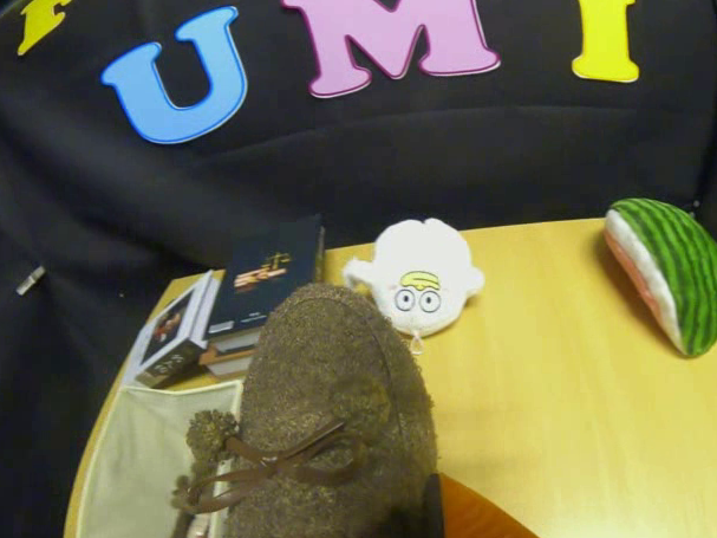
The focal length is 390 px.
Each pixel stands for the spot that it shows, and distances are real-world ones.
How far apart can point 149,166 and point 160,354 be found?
0.504 metres

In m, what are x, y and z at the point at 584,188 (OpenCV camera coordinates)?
(0.512, -0.236, 0.782)

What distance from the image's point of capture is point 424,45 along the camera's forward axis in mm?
612

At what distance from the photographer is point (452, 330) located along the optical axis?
21.28 inches

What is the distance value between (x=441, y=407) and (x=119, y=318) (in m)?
0.983

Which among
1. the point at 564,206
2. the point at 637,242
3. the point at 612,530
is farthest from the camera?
the point at 564,206

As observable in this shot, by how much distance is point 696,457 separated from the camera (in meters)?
0.254

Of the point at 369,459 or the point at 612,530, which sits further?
the point at 612,530

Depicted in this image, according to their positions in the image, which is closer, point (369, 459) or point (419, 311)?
point (369, 459)

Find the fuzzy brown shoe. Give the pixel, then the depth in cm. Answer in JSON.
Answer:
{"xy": [332, 414], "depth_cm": 12.3}

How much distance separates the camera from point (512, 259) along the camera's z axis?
633 mm

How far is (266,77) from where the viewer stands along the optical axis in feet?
2.175

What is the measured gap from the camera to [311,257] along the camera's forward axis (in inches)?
23.03

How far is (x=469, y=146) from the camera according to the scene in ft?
2.442

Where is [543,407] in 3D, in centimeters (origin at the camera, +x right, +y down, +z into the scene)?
(21.6, 18.3, 39.0)

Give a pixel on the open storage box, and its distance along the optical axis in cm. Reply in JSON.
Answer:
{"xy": [145, 474], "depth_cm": 35.1}

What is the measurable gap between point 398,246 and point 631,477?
0.457 meters

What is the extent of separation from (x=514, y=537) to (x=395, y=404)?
0.068 meters

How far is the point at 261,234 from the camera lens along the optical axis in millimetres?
695
